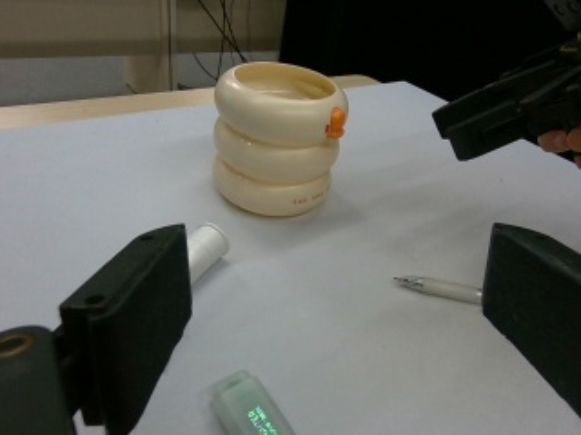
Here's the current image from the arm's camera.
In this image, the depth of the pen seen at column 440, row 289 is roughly 28.0 cm.
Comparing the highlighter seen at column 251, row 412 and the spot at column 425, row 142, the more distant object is the spot at column 425, row 142.
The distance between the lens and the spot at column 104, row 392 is 6.8 cm.
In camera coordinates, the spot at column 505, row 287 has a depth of 8.8 cm.
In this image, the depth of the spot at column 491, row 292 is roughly 9.3 cm.
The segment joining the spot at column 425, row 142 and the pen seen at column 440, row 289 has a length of 26.8 cm.
